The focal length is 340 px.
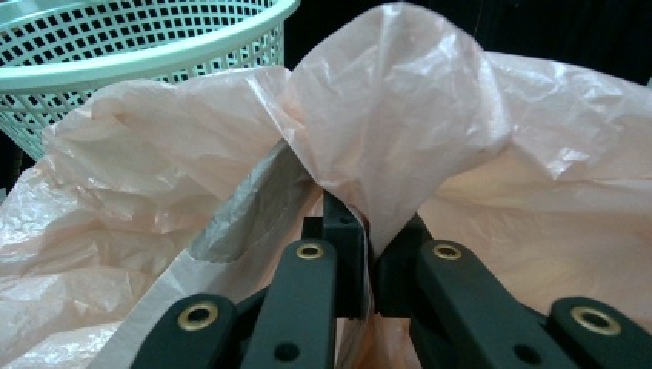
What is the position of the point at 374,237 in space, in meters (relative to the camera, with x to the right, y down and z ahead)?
(0.013, 0.014, 0.086)

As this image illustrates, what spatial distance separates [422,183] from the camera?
0.262 ft

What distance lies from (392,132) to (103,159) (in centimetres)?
18.1

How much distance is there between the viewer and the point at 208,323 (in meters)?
0.056

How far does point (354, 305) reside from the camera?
8.3 cm

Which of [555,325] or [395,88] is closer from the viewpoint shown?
[555,325]

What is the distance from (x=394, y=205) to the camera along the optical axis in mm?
83

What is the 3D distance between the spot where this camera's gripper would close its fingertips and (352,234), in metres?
0.031

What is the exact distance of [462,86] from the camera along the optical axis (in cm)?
7.8

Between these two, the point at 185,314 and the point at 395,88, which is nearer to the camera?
the point at 185,314

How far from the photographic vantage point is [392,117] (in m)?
0.080

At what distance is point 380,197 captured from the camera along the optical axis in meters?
0.084

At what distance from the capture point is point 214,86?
0.148m

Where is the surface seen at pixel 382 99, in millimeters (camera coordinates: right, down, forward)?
(14, -21, 81)

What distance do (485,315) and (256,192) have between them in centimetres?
6.9

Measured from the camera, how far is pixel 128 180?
19.6 cm

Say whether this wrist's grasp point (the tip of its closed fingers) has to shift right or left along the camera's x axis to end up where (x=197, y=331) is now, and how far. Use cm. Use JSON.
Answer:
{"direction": "left", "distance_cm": 3.0}

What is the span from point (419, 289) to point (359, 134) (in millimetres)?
40

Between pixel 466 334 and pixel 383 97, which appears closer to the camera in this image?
pixel 466 334

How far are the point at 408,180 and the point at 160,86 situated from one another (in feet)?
0.459

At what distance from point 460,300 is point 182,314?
0.050 meters

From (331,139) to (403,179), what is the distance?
0.070 feet

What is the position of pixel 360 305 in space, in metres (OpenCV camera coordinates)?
(0.009, 0.030, 0.083)

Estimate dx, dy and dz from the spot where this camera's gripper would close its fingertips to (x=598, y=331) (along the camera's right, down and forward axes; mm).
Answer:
(36, 17, -59)
